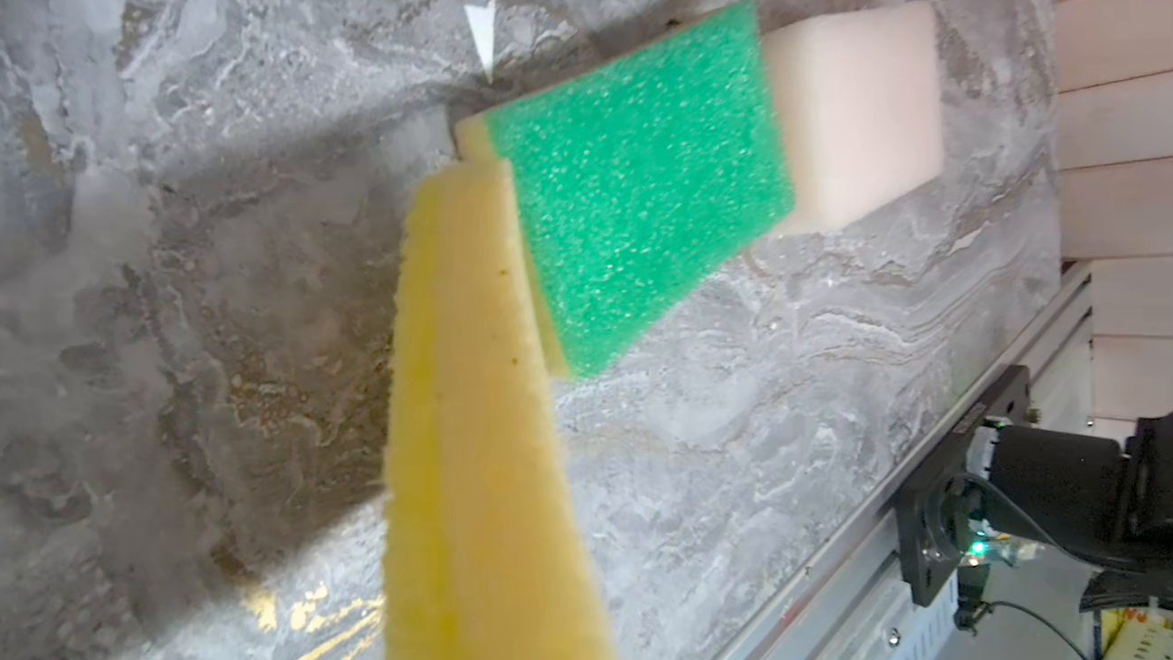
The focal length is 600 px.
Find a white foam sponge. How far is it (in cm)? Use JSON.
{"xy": [855, 87], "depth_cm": 22.5}
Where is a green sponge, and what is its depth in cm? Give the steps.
Pixel: (647, 162)
Endpoints: (601, 68), (694, 287)
Span in pixels = √((694 - 601)² + (287 - 68)²) = 238 px
Physical span ≈ 6.6 cm
Depth = focal length × physical span / span in pixels = 600 × 6.6 / 238 = 16.6 cm
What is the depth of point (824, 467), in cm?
27.8
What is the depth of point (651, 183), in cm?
17.1
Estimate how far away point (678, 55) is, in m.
0.175
